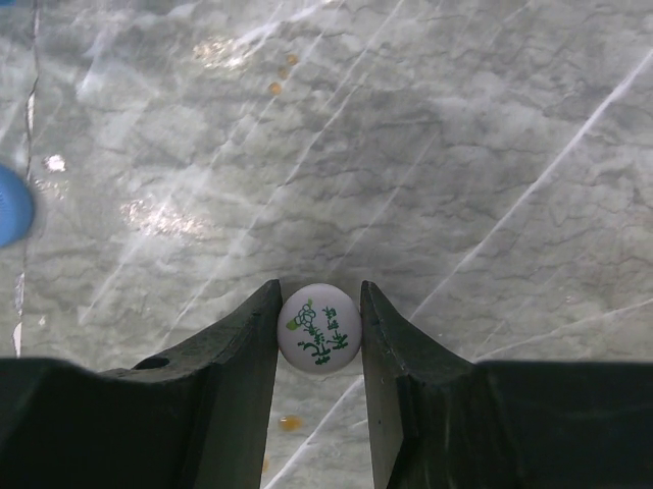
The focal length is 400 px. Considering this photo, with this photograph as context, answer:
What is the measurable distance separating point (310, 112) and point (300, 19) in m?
0.029

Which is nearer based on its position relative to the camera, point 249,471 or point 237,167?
point 249,471

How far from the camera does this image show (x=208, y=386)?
6.5 cm

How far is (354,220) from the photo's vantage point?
14.9 cm

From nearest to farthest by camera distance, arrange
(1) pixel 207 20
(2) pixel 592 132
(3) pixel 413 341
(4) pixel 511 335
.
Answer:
1. (3) pixel 413 341
2. (1) pixel 207 20
3. (2) pixel 592 132
4. (4) pixel 511 335

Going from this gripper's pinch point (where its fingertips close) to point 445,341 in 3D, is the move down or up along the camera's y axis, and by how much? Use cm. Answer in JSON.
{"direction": "down", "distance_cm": 2.3}

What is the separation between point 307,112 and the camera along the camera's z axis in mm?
136

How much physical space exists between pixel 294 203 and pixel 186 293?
0.054 metres

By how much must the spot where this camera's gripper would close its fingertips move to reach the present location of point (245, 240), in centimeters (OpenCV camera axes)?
(-2.7, -1.9, -0.1)

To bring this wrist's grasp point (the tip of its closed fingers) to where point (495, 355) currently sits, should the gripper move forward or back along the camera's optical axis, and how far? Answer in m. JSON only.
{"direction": "forward", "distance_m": 0.024}

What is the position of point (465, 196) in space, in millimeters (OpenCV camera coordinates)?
(49, -17, 150)

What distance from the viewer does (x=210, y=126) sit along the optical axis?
0.442ft

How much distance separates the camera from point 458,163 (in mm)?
146

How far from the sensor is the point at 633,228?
16.0 centimetres

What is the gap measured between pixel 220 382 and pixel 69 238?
107 millimetres

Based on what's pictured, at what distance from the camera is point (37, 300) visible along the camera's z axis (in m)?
0.148

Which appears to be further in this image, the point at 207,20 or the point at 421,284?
the point at 421,284

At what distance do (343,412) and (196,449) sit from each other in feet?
0.405

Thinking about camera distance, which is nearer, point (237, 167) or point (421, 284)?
point (237, 167)

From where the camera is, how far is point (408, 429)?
5.4cm

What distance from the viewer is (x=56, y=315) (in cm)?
15.1

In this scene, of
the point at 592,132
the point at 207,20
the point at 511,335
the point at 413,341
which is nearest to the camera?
the point at 413,341

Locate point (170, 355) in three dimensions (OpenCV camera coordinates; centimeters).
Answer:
(-3.3, 2.3, 8.1)

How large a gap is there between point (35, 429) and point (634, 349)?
0.719 ft

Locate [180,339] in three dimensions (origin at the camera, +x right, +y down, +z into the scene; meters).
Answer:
(-0.061, 0.039, 0.158)

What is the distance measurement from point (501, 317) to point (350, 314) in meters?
0.076

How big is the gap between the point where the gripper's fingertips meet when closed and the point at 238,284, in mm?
31
